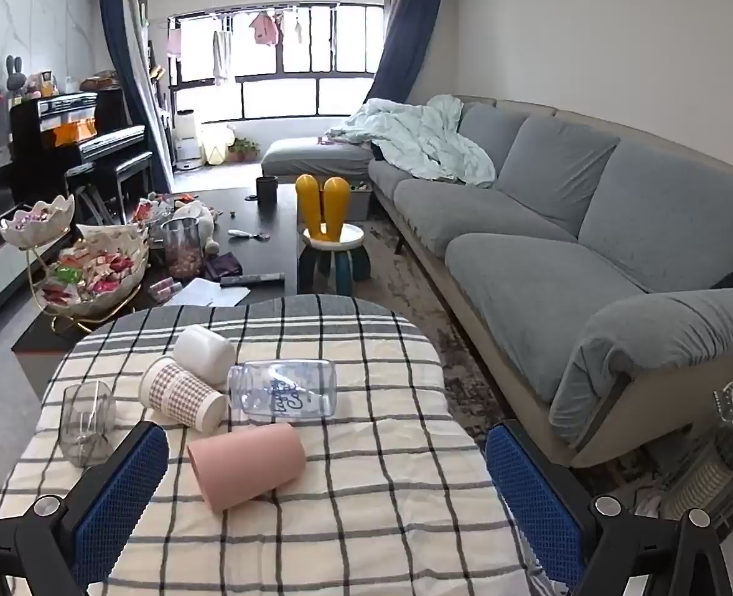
Q1. i need the depth for the spot at pixel [598, 61]
Measure in centimeters. No need to be exact.
A1. 137 centimetres, roughly.

Q2. is the camera less than 100 centimetres away from the spot at pixel [285, 158]
A2. no

Q3. Is the spot at pixel [262, 428] less than 27 centimetres from the camera?
A3. no

